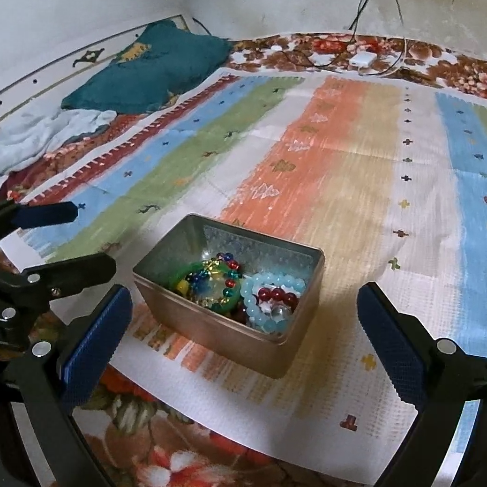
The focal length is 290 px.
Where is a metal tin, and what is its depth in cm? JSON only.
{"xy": [198, 236], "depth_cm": 29.6}
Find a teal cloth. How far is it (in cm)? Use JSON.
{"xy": [178, 59], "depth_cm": 88.1}
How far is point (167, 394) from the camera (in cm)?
20.4
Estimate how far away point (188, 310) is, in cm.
20.4
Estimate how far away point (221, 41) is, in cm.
103.4
